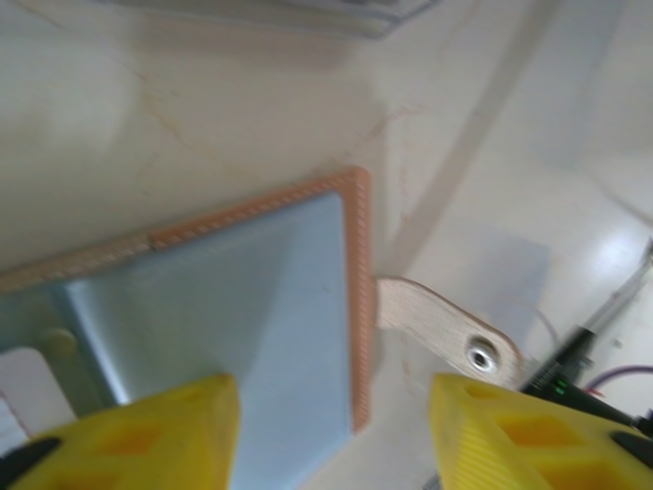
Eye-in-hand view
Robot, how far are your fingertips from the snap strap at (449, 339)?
around 48 mm
